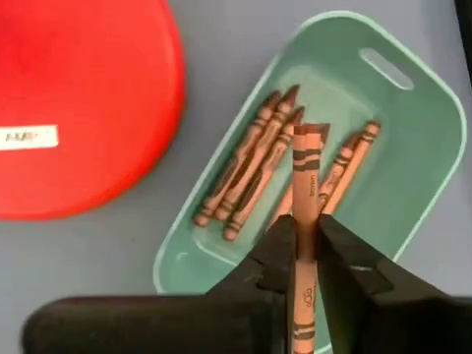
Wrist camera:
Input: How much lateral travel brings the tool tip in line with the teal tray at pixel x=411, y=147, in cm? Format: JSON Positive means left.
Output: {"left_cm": -6.6}
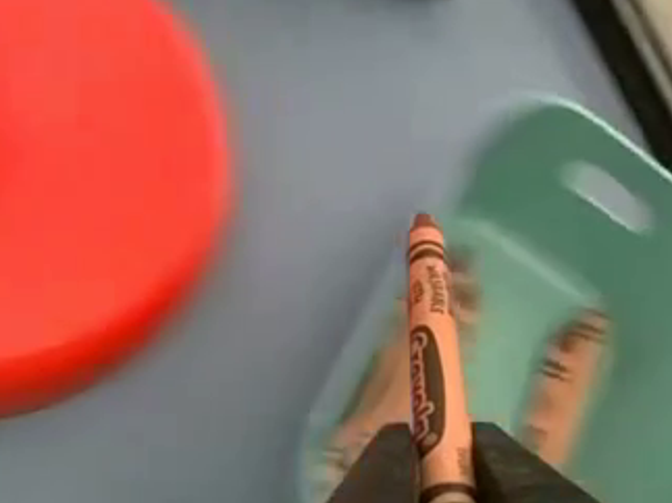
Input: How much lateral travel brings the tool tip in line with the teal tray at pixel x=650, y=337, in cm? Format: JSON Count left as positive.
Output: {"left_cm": -8.7}
